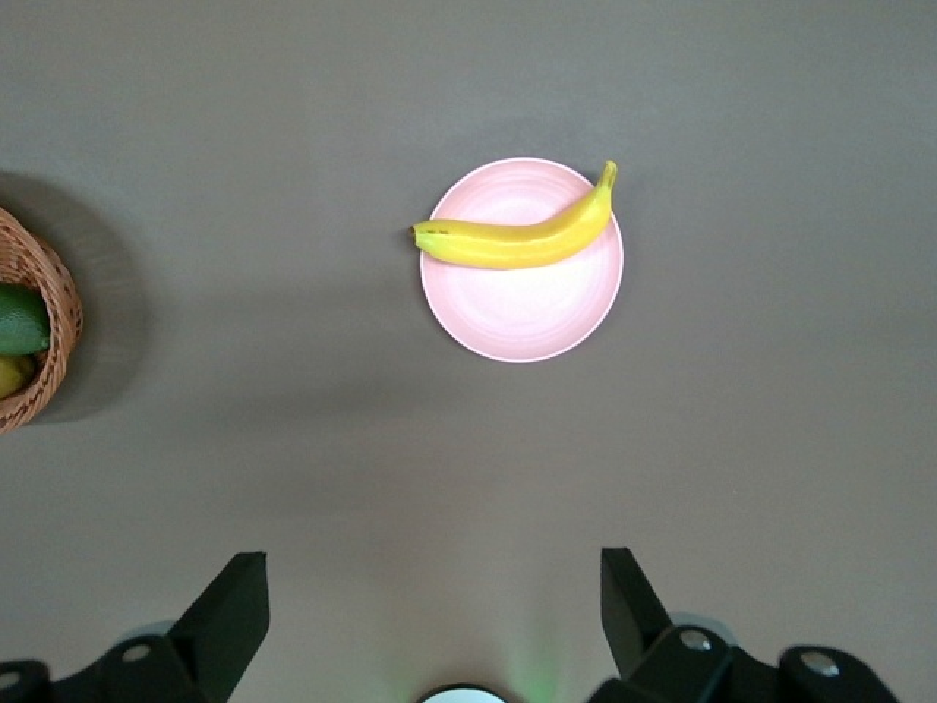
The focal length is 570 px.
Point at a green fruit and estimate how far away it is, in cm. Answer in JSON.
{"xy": [24, 315], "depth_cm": 49.4}
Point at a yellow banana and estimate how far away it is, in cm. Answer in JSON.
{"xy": [479, 245], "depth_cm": 51.7}
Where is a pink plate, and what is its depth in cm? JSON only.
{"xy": [519, 315], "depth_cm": 58.2}
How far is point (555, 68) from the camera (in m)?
0.53
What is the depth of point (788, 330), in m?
0.60
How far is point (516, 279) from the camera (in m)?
0.57
